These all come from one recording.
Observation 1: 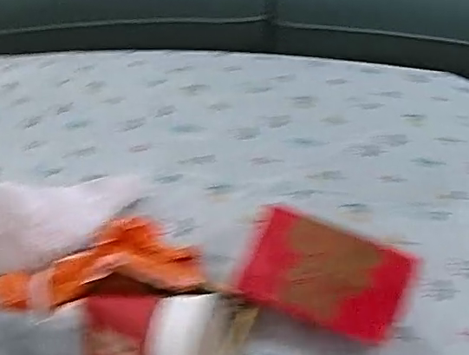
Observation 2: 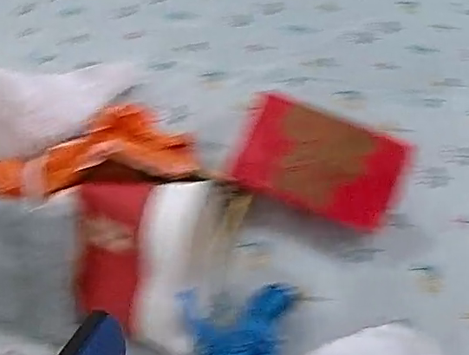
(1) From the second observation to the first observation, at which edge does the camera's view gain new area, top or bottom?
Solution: Top.
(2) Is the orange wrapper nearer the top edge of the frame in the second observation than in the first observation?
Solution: Yes.
